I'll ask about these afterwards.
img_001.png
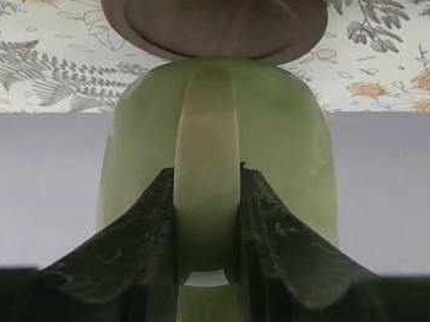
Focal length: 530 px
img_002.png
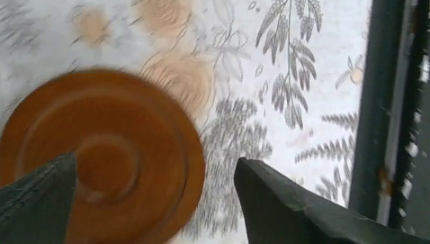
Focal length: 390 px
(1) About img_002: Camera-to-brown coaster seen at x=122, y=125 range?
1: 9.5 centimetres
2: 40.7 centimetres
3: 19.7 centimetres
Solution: 3
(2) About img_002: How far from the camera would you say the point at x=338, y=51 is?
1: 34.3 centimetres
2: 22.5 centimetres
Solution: 2
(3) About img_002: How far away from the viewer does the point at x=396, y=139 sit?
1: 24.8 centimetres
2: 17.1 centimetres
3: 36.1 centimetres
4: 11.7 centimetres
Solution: 1
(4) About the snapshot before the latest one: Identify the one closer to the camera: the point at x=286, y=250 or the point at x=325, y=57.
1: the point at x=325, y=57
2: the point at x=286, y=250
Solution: 2
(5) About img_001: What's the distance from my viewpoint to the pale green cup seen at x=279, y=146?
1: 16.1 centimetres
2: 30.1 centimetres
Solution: 1
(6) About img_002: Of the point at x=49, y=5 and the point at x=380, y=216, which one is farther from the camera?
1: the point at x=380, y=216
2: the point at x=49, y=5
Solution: 1
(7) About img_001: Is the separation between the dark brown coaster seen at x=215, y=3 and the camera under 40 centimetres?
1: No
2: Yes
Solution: 2
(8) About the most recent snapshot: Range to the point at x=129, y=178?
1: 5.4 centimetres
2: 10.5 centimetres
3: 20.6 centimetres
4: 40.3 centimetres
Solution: 3
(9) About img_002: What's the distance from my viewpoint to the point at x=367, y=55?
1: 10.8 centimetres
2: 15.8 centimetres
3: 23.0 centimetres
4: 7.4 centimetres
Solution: 3
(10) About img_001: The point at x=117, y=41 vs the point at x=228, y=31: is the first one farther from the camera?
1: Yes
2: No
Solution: 1
